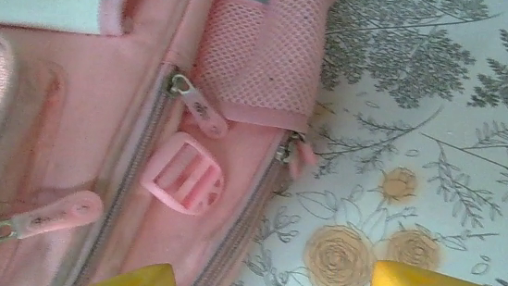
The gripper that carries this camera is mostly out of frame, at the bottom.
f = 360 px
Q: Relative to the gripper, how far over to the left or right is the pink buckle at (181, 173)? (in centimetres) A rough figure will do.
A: Left: 4 cm.
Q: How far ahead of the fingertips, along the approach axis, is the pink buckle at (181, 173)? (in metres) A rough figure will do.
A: Approximately 0.09 m.
